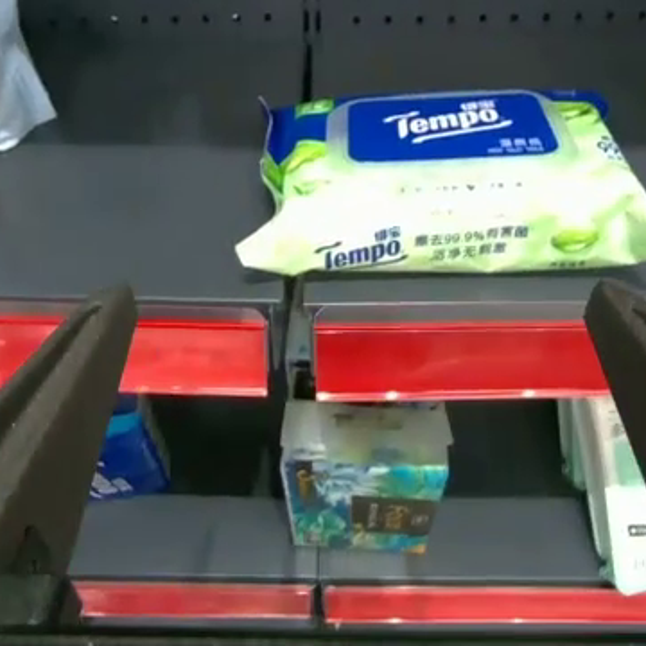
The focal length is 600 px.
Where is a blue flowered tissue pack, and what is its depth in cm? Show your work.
Pixel: (363, 451)
Endpoints: (281, 476), (447, 478)
Span in pixels = sqrt((447 - 281)^2 + (478 - 476)^2) = 166 px
Actual span ≈ 13.4 cm
Distance = focal length * actual span / span in pixels = 600 * 13.4 / 166 = 48.4 cm
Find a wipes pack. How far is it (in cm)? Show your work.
Pixel: (460, 180)
Endpoints: (265, 184), (635, 180)
Span in pixels = sqrt((635 - 265)^2 + (184 - 180)^2) = 370 px
Actual span ≈ 17.6 cm
Distance = focal length * actual span / span in pixels = 600 * 17.6 / 370 = 28.5 cm
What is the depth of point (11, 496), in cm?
7.2
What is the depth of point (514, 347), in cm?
28.9
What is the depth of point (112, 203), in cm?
34.2
